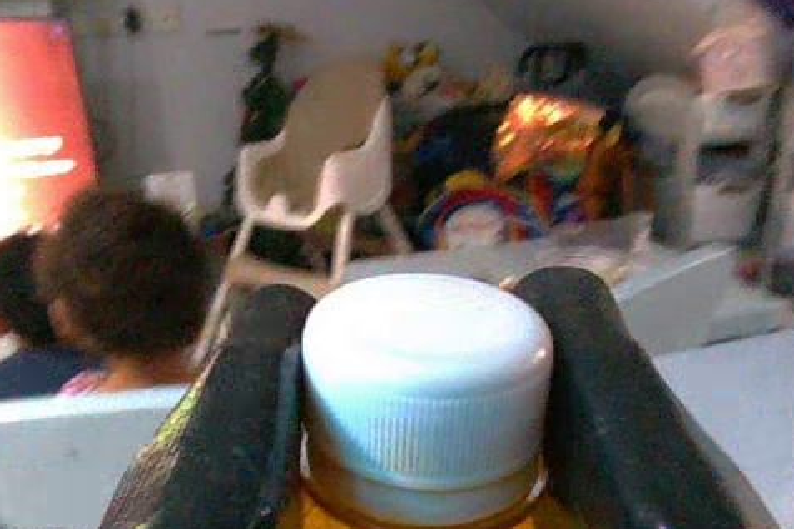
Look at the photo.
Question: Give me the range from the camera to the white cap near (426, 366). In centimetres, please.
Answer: 7 cm

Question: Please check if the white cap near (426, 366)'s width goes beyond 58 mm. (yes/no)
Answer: no

